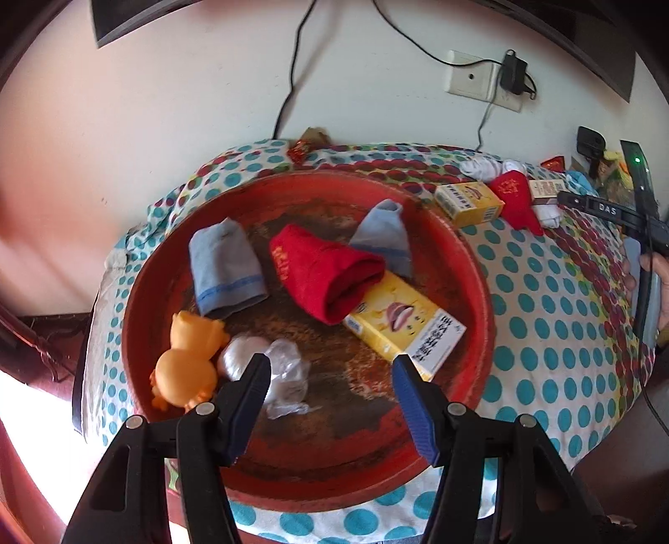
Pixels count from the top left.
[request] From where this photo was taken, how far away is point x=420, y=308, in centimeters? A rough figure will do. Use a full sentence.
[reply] The range from the camera to point x=420, y=308 is 19cm.
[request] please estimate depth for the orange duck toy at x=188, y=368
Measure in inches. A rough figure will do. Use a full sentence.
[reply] The orange duck toy at x=188, y=368 has a depth from the camera of 6in.
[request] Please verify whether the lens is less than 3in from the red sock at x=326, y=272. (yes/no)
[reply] No
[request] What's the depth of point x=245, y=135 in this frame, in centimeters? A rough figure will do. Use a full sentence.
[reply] The z-distance from the camera to point x=245, y=135 is 37cm.
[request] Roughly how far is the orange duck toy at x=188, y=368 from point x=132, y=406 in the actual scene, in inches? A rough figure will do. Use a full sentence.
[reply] The real-world distance between the orange duck toy at x=188, y=368 and point x=132, y=406 is approximately 12in.
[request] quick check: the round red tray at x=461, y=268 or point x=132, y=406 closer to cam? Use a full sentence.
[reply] From the camera's viewpoint, the closer of the round red tray at x=461, y=268 and point x=132, y=406 is the round red tray at x=461, y=268.
